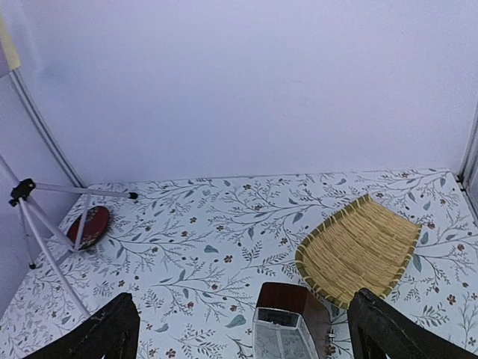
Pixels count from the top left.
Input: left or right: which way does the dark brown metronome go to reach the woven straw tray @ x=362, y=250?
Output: Right
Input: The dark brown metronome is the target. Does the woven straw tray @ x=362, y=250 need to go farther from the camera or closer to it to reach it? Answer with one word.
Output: Closer
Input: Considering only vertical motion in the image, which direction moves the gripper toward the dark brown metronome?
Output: Down
